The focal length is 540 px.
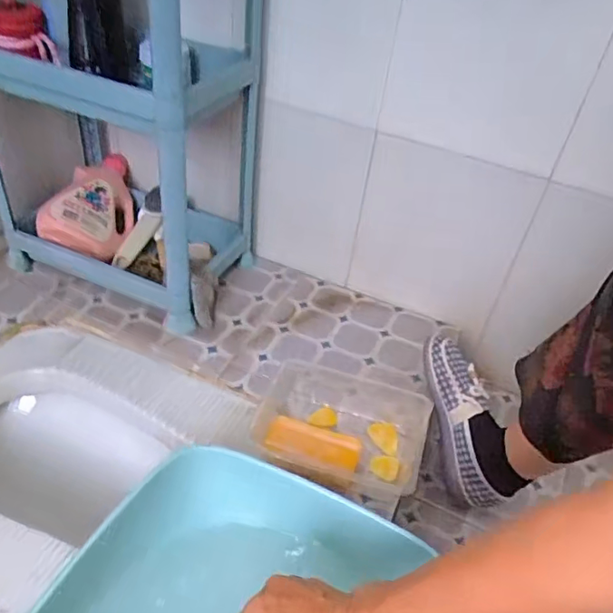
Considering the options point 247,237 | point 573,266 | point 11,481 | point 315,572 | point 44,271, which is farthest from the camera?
point 247,237

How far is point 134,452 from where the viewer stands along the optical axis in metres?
0.760

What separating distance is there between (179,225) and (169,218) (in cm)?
1.8

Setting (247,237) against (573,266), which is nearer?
(573,266)

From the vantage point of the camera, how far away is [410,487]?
0.643m

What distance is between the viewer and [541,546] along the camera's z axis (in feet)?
1.066

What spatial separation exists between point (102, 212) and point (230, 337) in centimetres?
34.6

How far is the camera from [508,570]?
13.04 inches

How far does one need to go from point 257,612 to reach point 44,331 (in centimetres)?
61.3

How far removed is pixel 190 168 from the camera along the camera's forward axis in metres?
0.973

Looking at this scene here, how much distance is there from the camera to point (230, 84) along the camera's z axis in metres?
0.836

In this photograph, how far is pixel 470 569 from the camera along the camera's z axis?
1.123 ft

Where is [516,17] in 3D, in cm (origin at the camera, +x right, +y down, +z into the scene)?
(30.7, -42.3, 80.2)

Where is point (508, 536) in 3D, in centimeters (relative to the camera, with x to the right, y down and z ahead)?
(12.8, 14.6, 34.2)

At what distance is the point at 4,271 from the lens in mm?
971

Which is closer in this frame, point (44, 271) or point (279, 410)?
point (279, 410)

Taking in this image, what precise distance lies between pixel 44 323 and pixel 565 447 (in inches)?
30.05

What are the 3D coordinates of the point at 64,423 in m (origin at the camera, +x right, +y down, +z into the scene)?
(-0.352, 0.170, 0.777)

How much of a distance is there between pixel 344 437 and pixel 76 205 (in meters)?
0.608

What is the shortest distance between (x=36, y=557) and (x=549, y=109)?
1.108m

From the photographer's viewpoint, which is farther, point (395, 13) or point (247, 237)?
point (247, 237)

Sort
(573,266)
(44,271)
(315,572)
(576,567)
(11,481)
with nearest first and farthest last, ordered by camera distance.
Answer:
(576,567), (315,572), (11,481), (573,266), (44,271)

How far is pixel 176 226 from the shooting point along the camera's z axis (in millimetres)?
793
